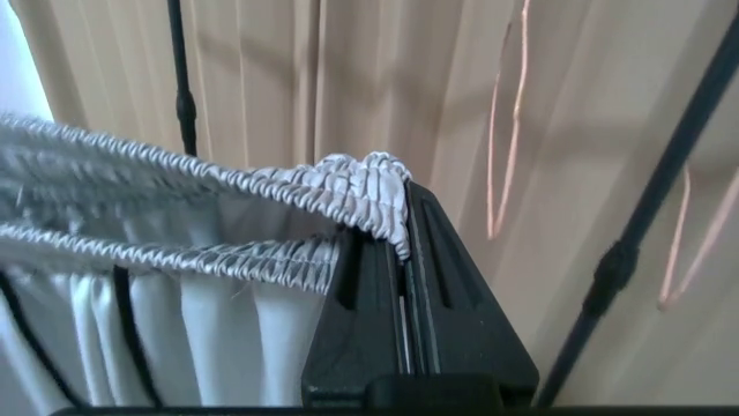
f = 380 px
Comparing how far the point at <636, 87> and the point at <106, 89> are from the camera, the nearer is the point at <636, 87>.
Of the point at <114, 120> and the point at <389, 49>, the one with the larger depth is the point at <114, 120>.
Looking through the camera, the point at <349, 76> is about 0.73 m away.
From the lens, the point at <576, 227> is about 0.70 m away.
